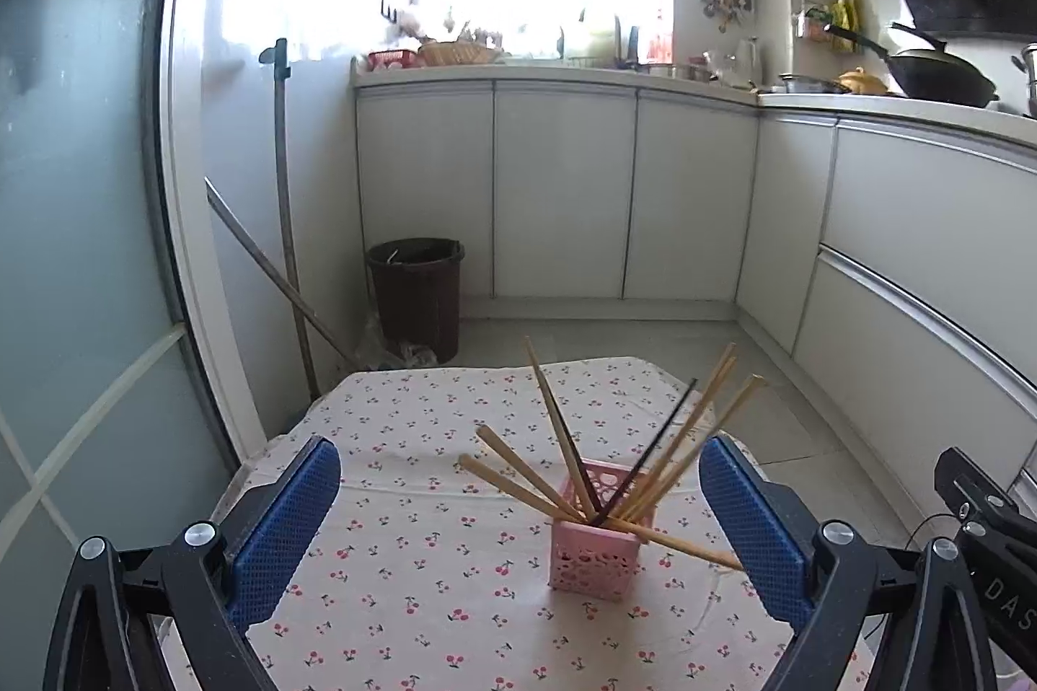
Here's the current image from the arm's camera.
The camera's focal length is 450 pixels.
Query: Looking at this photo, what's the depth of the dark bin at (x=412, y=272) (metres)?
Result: It's roughly 1.035 metres from the lens.
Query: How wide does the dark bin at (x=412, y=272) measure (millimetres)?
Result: Approximately 214 millimetres.
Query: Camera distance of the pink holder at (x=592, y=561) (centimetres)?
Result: Roughly 30.7 centimetres.
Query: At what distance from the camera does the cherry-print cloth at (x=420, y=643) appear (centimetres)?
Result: I'd estimate 28.3 centimetres.
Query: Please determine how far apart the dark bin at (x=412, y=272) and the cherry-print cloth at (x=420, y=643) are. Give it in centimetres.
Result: They're about 85.7 centimetres apart.
